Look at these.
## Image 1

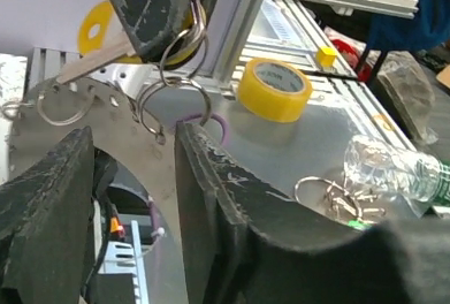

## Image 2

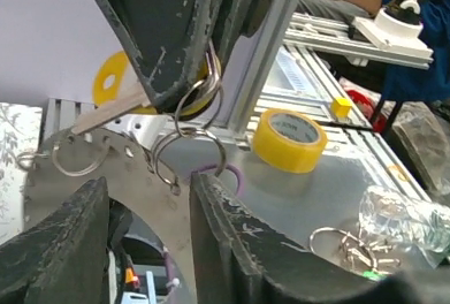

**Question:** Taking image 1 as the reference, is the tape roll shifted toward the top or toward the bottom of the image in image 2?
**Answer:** Toward the bottom

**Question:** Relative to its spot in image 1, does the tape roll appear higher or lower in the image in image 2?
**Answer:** Lower

